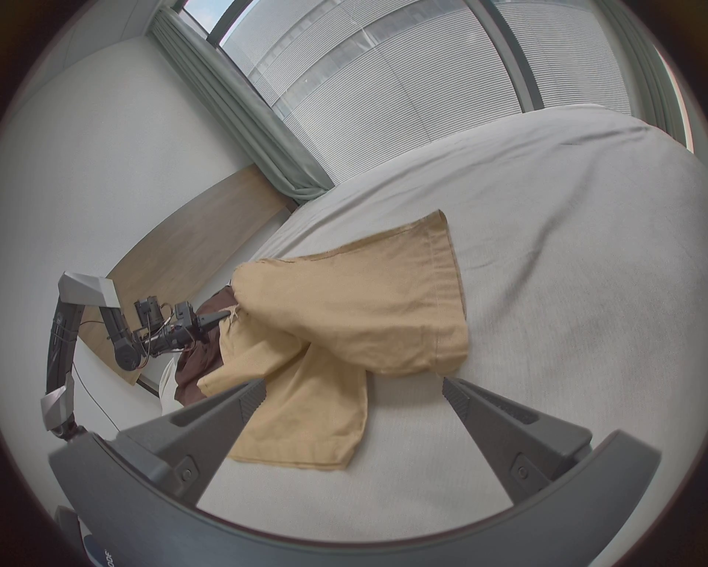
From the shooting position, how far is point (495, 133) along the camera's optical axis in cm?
43.9

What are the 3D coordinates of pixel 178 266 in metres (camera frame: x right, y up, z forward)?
(-0.847, 0.083, 0.717)

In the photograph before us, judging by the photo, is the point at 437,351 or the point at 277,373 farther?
the point at 277,373

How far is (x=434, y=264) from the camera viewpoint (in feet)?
0.665

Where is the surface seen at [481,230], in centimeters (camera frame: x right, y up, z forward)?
(15.2, 6.3, 19.7)

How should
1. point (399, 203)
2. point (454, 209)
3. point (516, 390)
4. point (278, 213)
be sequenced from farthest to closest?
point (278, 213) → point (399, 203) → point (454, 209) → point (516, 390)

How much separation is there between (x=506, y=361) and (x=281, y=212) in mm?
1486

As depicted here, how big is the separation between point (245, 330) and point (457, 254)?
35.1 cm

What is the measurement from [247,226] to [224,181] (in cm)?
32.5

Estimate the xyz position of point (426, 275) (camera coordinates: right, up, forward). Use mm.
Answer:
(77, 9, 197)

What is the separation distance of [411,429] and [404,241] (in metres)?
0.230

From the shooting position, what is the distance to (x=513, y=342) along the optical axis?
0.107 m

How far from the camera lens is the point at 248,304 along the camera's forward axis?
252 millimetres

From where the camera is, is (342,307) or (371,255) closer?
(342,307)

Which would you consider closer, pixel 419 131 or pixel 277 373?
pixel 277 373

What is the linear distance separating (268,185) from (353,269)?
1256 millimetres

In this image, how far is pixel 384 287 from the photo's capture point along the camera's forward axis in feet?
0.728

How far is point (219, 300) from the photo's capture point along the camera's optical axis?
0.497 meters

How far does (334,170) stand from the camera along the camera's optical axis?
1.218 meters

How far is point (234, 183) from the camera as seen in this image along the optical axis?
39.10 inches

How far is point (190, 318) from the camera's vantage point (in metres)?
0.308

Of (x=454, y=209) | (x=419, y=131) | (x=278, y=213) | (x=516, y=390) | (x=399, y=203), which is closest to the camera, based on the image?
(x=516, y=390)

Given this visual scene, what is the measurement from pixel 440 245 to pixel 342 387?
19.1cm
